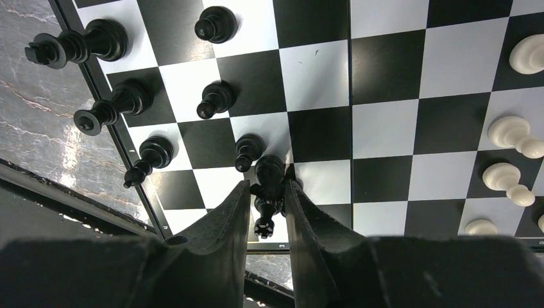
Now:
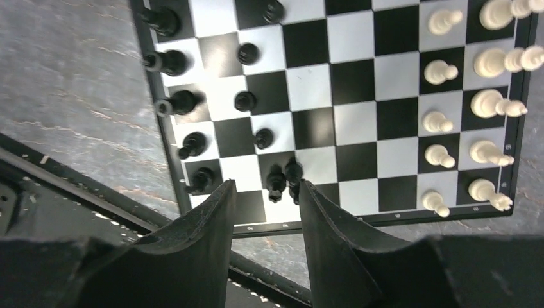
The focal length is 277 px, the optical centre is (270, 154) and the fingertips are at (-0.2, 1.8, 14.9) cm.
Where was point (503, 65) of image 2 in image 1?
out of view
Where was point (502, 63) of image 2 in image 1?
out of view
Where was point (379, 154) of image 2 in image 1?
[414, 171]
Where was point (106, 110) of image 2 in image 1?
[41, 99]
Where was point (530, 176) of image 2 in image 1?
out of view
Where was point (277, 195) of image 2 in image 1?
[266, 229]
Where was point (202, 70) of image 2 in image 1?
[152, 50]
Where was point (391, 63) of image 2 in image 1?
[453, 39]
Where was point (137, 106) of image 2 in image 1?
[80, 94]
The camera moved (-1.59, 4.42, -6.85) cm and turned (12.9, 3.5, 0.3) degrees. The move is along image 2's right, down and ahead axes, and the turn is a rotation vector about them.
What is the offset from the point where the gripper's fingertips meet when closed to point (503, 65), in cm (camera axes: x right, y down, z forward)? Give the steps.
Same point in image 1: out of view, so can't triangulate
Depth ≈ 17.9 cm
Right of the camera ≈ 15.2 cm
Down from the camera ≈ -5.9 cm
From the fingertips = (right, down, depth) − fingertips = (15.2, -5.9, 17.9) − (-0.2, 1.8, 14.9) = (15.4, -7.7, 3.0) cm
Between the fingers? no
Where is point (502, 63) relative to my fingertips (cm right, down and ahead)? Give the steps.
Same point in image 1: out of view, so can't triangulate
Depth ≈ 17.9 cm
Right of the camera ≈ 15.2 cm
Down from the camera ≈ -5.9 cm
From the fingertips = (right, down, depth) − fingertips = (15.2, -5.9, 17.9) − (-0.2, 1.8, 14.9) = (15.4, -7.7, 3.0) cm
Between the fingers? no
